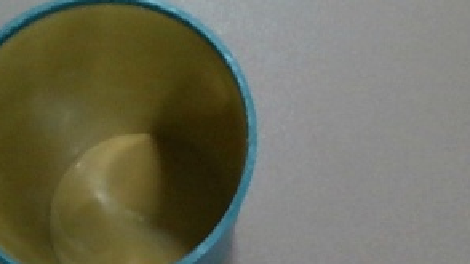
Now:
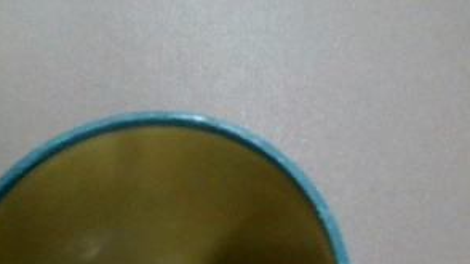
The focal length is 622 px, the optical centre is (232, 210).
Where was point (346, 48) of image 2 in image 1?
out of view
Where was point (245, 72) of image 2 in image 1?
out of view
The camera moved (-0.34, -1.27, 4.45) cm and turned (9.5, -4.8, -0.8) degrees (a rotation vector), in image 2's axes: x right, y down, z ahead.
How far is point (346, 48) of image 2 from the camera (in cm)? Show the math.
In image 1: out of view, so can't triangulate
Estimated depth: about 25.8 cm
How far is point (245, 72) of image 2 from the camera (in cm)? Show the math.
In image 1: out of view, so can't triangulate
Estimated depth: about 25.4 cm
